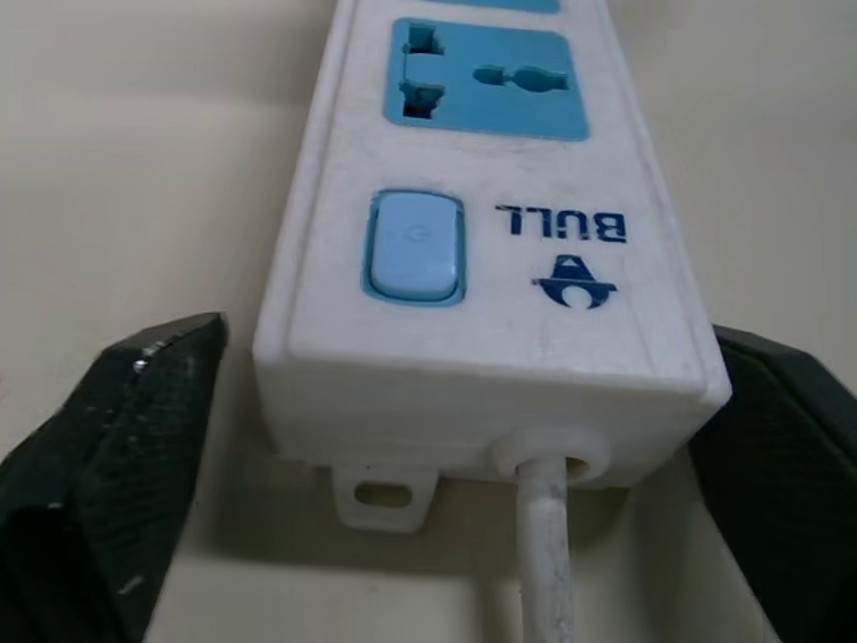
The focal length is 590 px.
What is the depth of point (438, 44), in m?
0.106
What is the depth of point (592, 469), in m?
0.077
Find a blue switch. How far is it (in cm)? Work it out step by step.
Pixel: (416, 226)
Endpoints: (367, 243), (464, 251)
Size in the image = √((464 − 367)² + (251 − 243)²) = 97 px
Actual size ≈ 1.3 cm
Distance = focal length × actual size ÷ size in the image = 590 × 1.3 ÷ 97 = 7.9 cm
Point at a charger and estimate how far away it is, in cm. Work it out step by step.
Pixel: (481, 311)
Endpoints: (284, 222), (710, 326)
Size in the image = √((710 − 284)² + (326 − 222)²) = 439 px
Actual size ≈ 5.6 cm
Distance = focal length × actual size ÷ size in the image = 590 × 5.6 ÷ 439 = 7.5 cm
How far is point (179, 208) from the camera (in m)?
0.118
